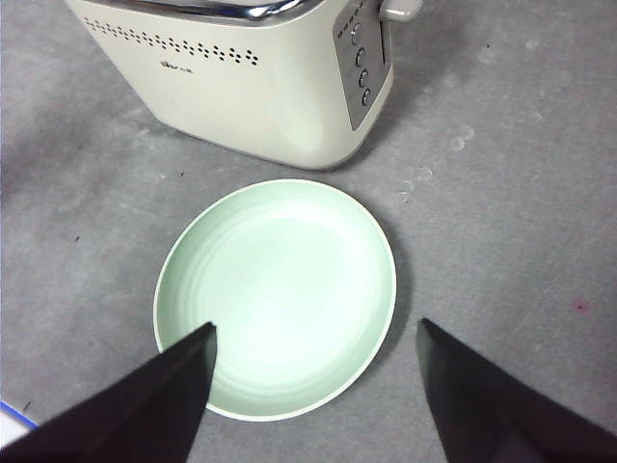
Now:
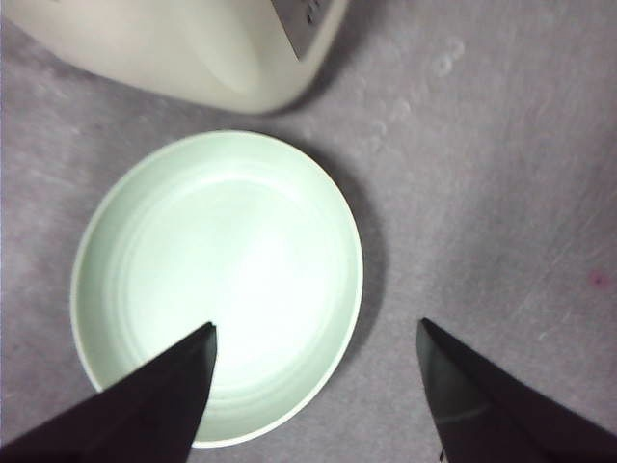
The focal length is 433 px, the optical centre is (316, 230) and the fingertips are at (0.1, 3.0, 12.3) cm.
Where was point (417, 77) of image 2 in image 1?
[438, 151]
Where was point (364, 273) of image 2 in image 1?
[397, 290]
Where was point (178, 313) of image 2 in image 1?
[237, 318]
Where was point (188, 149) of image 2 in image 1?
[259, 190]
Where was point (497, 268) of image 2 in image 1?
[501, 294]
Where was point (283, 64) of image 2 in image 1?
[341, 132]
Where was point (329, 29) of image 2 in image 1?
[375, 111]
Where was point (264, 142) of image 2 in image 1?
[321, 187]
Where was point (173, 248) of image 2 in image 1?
[237, 267]
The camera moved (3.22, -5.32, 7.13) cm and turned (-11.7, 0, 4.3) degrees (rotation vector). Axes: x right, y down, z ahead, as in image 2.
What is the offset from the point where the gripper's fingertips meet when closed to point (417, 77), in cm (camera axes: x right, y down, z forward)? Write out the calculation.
Match in image 1: (438, 151)
Lens distortion: small
With the camera's turn undone = (438, 151) rotated by (11.7, 0, -4.3) degrees = (436, 45)
Parallax in y = 45 - 77 = -32 px
Pixels from centre = 45 - 230 = -185 px
Depth = (focal length * move down - pixels from centre * move ahead) / parallax = (433 * (-5.32) - (-185) * 7.13) / (-32) = (-2303.56 - (-1319.05)) / (-32) = -984.51 / (-32) = 30.8 cm
Right of the camera = (x - centre x) * depth / focal length = (417 - 316) * 30.8 / 433 = 7.2 cm
Down from the camera = (y - centre y) * depth / focal length = (77 - 230) * 30.8 / 433 = -10.9 cm
From the fingertips = (right, down, depth) - fingertips = (7.2, -10.9, 30.8) - (0.1, 3.0, 12.3) = (7.1, -13.9, 18.5) cm
Between the fingers? no
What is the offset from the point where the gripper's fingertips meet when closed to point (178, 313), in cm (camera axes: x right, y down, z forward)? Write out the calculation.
Match in image 1: (237, 318)
Lens distortion: small
With the camera's turn undone = (237, 318) rotated by (11.7, 0, -4.3) degrees = (242, 234)
Parallax in y = 234 - 313 = -79 px
Pixels from centre = 234 - 230 = 4 px
Depth = (focal length * move down - pixels from centre * move ahead) / parallax = (433 * (-5.32) - 4 * 7.13) / (-79) = (-2303.56 - 28.52) / (-79) = -2332.08 / (-79) = 29.5 cm
Right of the camera = (x - centre x) * depth / focal length = (178 - 316) * 29.5 / 433 = -9.4 cm
Down from the camera = (y - centre y) * depth / focal length = (313 - 230) * 29.5 / 433 = 5.7 cm
From the fingertips = (right, down, depth) - fingertips = (-9.4, 5.7, 29.5) - (0.1, 3.0, 12.3) = (-9.5, 2.7, 17.2) cm
Between the fingers? no
